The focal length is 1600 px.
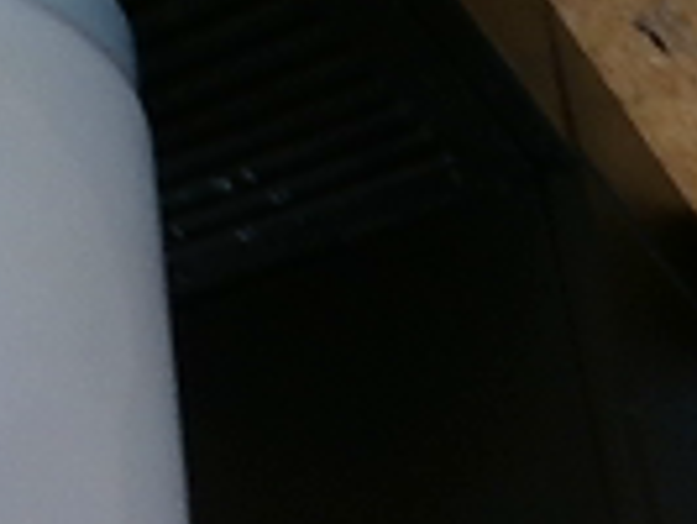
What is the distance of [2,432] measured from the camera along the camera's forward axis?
123mm

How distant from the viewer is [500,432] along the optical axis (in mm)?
195

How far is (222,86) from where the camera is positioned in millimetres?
187

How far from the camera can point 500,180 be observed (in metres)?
0.208

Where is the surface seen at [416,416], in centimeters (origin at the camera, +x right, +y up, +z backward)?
(0.8, -1.9, -20.1)

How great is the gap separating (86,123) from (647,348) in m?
0.090

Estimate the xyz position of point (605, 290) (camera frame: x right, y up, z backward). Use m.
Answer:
(0.032, -0.004, -0.202)

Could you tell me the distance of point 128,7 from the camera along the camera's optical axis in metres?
0.173

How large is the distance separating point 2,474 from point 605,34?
0.460 ft

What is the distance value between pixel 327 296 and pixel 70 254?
7.9 cm

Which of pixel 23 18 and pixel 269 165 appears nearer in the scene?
pixel 23 18

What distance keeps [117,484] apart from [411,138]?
3.16 inches

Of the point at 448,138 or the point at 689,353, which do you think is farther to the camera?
the point at 689,353

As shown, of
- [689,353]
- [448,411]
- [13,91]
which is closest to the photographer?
[13,91]

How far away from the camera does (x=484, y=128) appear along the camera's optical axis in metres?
0.199

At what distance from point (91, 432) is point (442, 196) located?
0.089m

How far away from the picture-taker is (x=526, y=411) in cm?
19.4

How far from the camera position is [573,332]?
19.7 centimetres

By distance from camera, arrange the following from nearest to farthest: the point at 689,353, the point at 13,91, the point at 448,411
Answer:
the point at 13,91 < the point at 448,411 < the point at 689,353

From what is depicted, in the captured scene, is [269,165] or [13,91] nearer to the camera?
[13,91]

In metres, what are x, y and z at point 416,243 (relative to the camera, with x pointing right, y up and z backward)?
(0.009, 0.002, -0.211)

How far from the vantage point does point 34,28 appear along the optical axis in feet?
0.488
